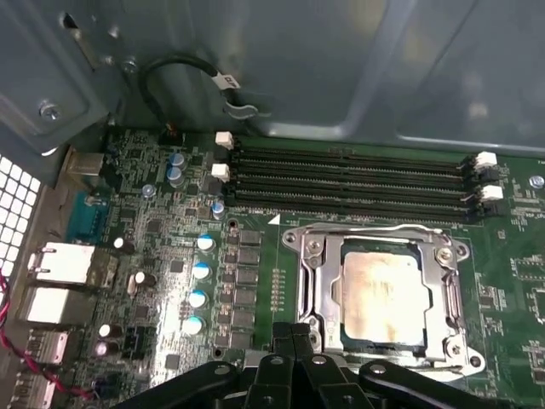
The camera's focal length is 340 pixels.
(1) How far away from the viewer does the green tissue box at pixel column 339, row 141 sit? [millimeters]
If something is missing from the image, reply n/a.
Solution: n/a
(2) What's the z-distance of point column 230, row 123 from the camera? [millimeters]
Solution: 199 millimetres
(3) Compute the depth of the closed cpu cover at pixel column 447, row 295 in camera coordinates. [millimeters]
If something is missing from the image, reply n/a.
Solution: 171 millimetres
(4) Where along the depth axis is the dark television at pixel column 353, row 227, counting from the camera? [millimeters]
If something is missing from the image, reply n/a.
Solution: n/a
(5) Depth reading at point column 349, row 257? [millimeters]
Solution: 174 millimetres
